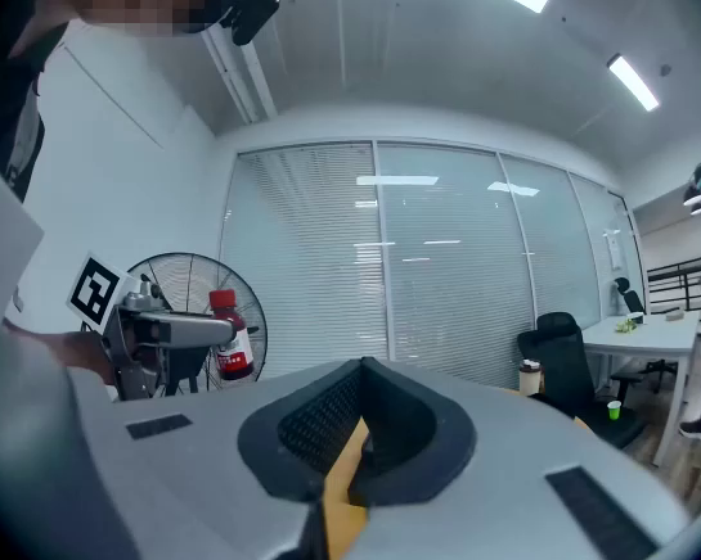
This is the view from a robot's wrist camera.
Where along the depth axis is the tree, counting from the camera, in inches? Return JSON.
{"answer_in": null}
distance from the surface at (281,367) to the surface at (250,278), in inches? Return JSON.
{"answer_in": 22.4}
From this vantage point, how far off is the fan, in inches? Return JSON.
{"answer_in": 29.7}
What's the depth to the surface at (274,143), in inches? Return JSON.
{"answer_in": 48.0}
